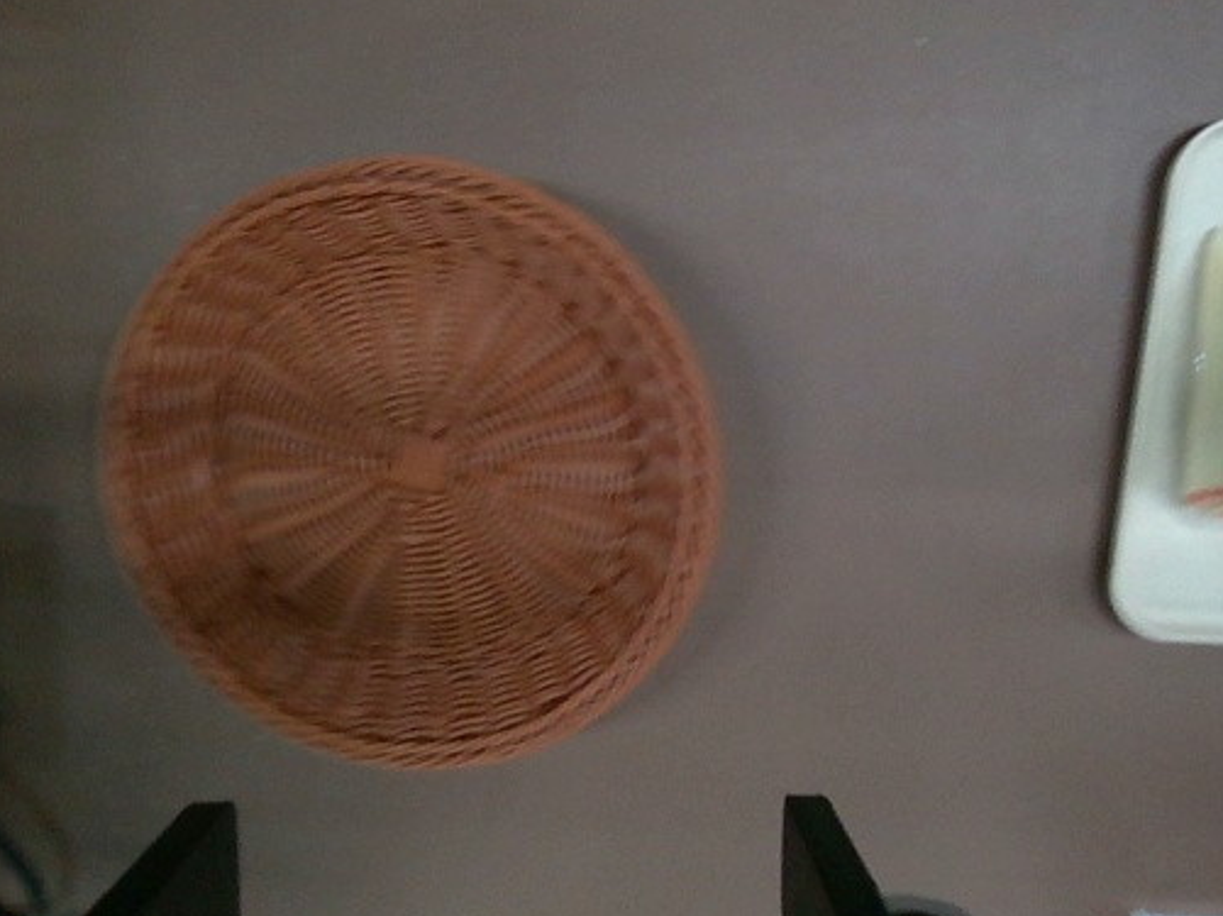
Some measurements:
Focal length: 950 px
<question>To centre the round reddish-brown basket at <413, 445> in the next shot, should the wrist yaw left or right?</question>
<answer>Left.</answer>
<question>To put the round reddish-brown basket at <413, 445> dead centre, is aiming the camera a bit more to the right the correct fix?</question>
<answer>No.</answer>
